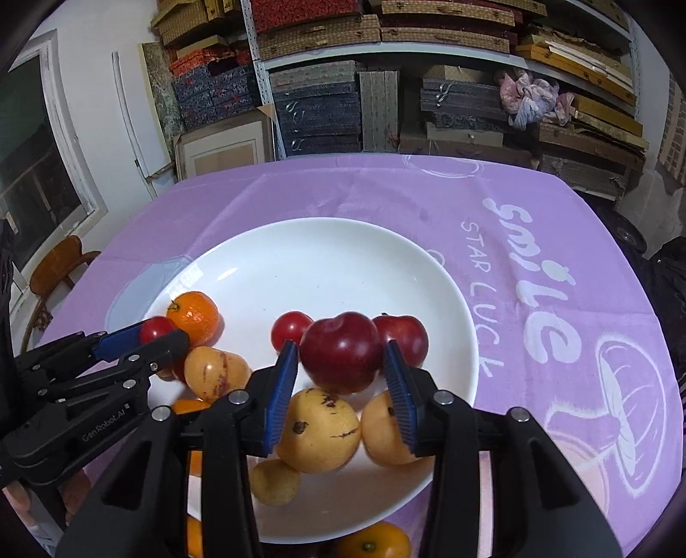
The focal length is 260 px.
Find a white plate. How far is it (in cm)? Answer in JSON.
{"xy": [320, 266], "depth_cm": 24.0}
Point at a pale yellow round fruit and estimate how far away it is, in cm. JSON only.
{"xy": [320, 436], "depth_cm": 10.6}
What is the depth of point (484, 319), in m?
0.188
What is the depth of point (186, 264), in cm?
29.7
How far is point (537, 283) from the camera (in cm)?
20.3
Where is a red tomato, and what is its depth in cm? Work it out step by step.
Pixel: (291, 324)
Edge pixels: (276, 350), (300, 312)
Span in pixels = sqrt((300 - 276)^2 + (350 - 312)^2) = 45 px
Real span: about 3.0 cm
Depth = focal length * real span / span in pixels = 260 * 3.0 / 45 = 17.3 cm
